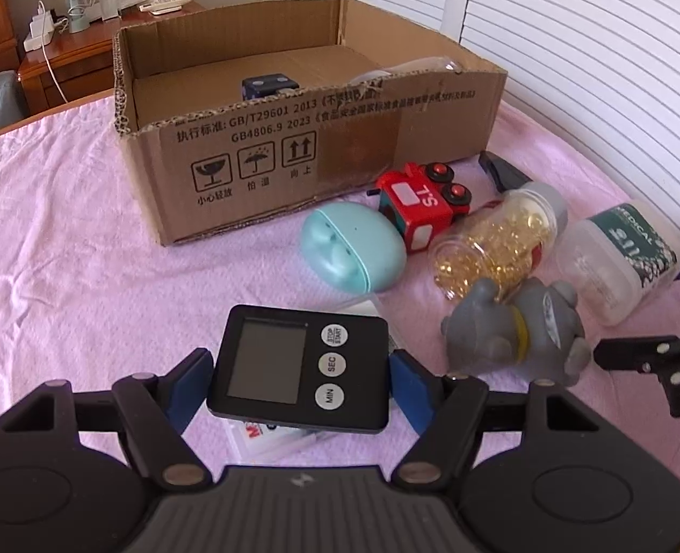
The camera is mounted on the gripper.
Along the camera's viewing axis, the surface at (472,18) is 0.547 m out.
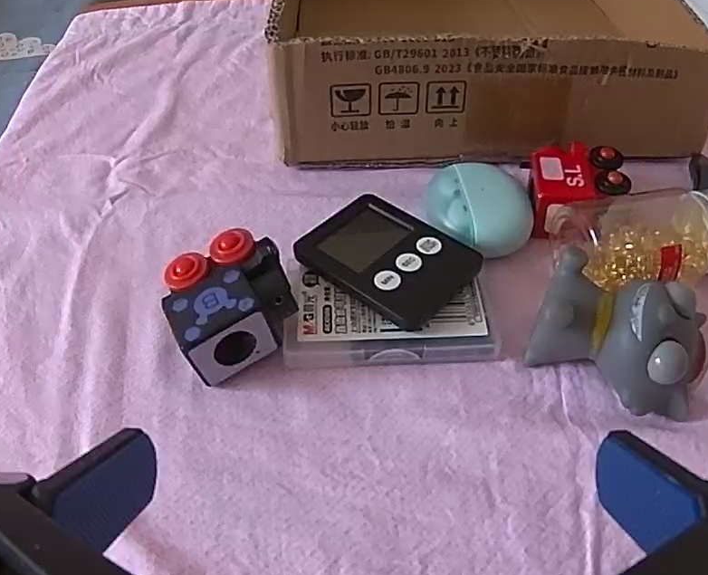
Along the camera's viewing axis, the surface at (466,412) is 0.253 m out.
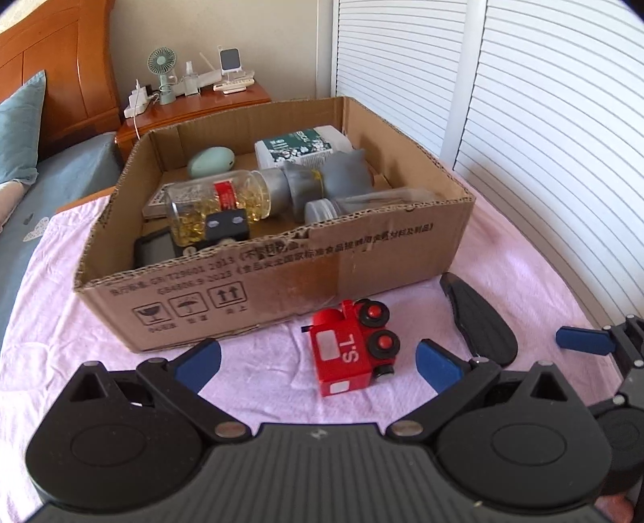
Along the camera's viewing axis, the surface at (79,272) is 0.131 m out.
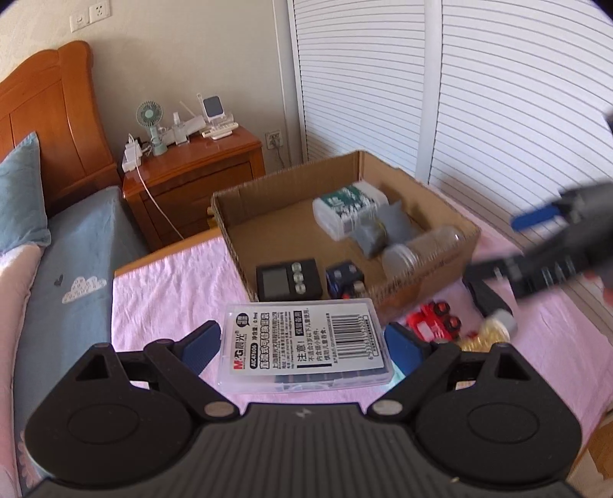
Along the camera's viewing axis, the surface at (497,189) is 0.509 m out.
